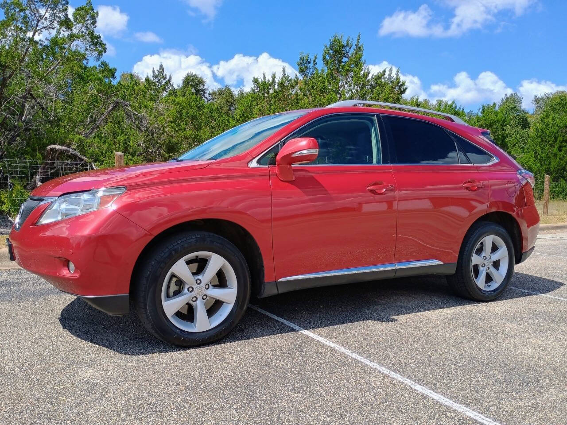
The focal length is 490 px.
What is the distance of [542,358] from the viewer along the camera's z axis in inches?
135

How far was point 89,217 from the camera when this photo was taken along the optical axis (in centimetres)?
315

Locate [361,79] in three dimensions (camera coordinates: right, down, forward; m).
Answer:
(2.60, -4.46, 16.52)

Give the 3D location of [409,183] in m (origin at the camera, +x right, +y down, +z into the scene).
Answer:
(1.09, -0.25, 4.27)

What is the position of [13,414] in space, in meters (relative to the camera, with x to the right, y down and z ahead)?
(-1.37, 1.03, 2.51)

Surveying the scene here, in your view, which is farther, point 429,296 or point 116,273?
point 429,296

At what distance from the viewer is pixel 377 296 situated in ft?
16.3

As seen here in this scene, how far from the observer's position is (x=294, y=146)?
3.58m

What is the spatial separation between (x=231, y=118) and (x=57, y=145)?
1015 cm

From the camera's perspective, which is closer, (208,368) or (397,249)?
(208,368)

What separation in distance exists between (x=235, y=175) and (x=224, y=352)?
1246 mm

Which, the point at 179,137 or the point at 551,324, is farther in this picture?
the point at 179,137

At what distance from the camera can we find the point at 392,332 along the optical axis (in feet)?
12.8

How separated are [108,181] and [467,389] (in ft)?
8.55

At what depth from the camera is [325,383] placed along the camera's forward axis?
293 centimetres

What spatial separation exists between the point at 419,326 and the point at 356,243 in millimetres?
873

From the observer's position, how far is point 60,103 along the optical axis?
11586 millimetres

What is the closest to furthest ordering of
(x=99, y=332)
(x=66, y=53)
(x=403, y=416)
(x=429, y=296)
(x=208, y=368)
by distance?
1. (x=403, y=416)
2. (x=208, y=368)
3. (x=99, y=332)
4. (x=429, y=296)
5. (x=66, y=53)

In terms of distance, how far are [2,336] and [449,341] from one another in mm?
3330

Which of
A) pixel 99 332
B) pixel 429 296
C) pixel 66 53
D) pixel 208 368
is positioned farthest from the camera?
pixel 66 53

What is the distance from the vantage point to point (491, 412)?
103 inches

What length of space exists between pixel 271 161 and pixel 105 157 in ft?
28.4

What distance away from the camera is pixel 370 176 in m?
4.11
